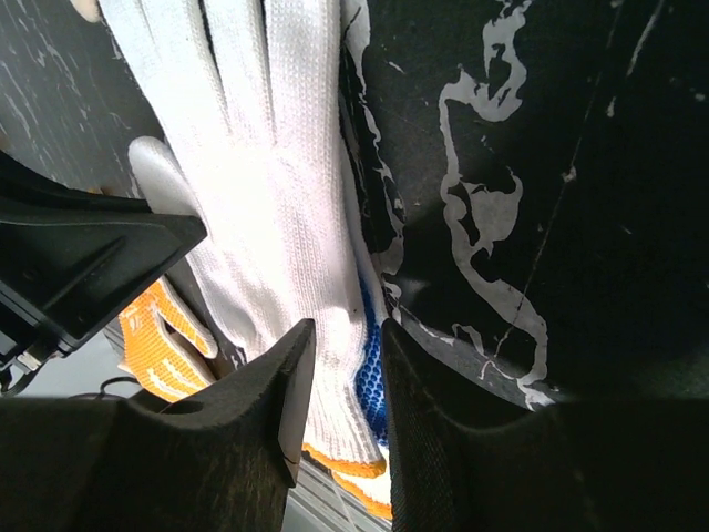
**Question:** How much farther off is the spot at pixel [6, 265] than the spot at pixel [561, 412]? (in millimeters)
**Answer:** 159mm

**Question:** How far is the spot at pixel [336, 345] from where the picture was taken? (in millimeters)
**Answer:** 162mm

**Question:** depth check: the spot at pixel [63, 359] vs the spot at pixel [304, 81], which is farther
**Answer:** The spot at pixel [63, 359]

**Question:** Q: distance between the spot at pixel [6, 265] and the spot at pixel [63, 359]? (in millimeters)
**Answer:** 637mm

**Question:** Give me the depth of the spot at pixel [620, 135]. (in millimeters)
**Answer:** 82mm

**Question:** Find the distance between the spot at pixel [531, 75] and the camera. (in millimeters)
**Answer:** 87mm

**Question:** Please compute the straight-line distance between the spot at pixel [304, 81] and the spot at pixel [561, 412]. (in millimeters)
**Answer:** 107mm

